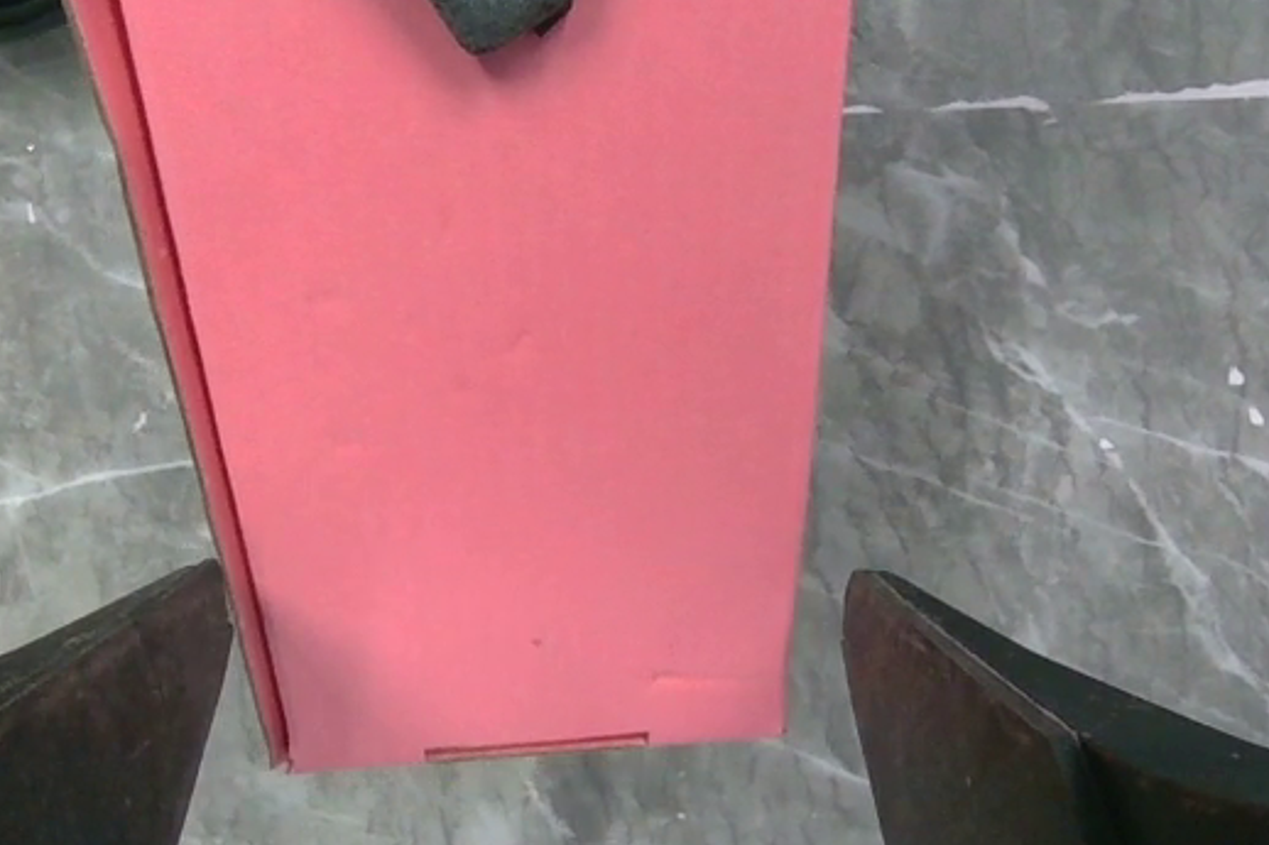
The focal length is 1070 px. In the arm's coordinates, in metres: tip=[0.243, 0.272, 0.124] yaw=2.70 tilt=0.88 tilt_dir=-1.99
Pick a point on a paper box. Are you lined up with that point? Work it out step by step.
Paper box: pixel (483, 253)
Spot straight below the gripper: (536, 596)
Error right in the image ≈ -0.004 m
Error up in the image ≈ 0.043 m
Image right, in the arm's axes = (cos(yaw), sin(yaw)) = (cos(2.70), sin(2.70)) = (-0.904, 0.427)
Image up, in the arm's axes = (-sin(yaw), cos(yaw)) = (-0.427, -0.904)
Move = error right × image right + error up × image up = -0.004 × (-0.904, 0.427) + 0.043 × (-0.427, -0.904) = (-0.015, -0.041) m
Goal = tip + move = (0.243, 0.272) + (-0.015, -0.041) = (0.228, 0.231) m
Distance to move = √((-0.015)² + (-0.041)²) = 0.044 m
Lined up (within 0.02 m)? 0.044 ≥ 0.02, so no
